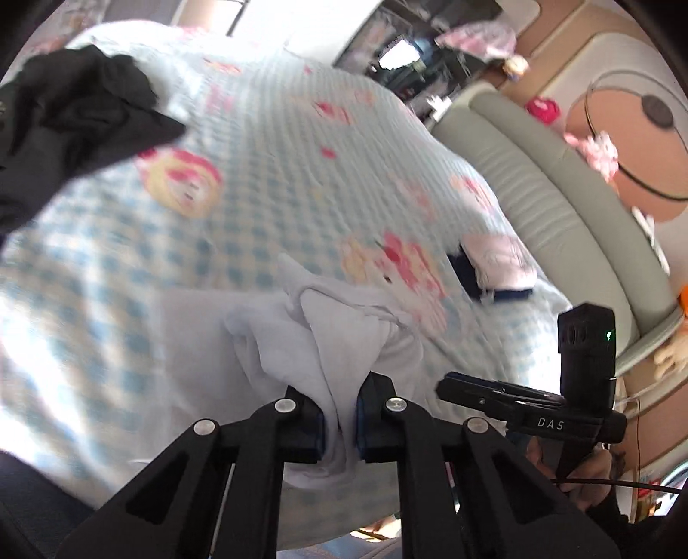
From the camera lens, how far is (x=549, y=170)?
2.444ft

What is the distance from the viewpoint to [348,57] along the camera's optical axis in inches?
57.13

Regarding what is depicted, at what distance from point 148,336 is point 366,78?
1.237 meters

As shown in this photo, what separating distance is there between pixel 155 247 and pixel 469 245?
52.2cm

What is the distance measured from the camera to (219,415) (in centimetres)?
15.3

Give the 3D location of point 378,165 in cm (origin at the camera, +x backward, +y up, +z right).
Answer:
(-59.1, 29.0, 9.9)

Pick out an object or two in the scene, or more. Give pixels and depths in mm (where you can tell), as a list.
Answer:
- grey headboard (559, 185)
- pale lilac garment (331, 327)
- blue-checked cartoon blanket (267, 142): 406 mm

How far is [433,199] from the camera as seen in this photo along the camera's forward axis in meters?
0.646

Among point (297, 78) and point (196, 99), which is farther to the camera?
point (297, 78)

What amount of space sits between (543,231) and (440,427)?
3.259ft

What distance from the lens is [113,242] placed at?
0.551 ft

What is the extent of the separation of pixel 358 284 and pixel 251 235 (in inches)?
5.36

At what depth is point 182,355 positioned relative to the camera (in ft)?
0.524

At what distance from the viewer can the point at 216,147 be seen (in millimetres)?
329

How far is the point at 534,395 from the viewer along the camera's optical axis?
17.8 centimetres

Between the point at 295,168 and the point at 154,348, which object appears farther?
the point at 295,168

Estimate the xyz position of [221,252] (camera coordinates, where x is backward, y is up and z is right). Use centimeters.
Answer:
(-23.6, 3.2, -11.1)

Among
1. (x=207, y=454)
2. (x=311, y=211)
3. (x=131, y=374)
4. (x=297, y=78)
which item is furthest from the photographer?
(x=297, y=78)
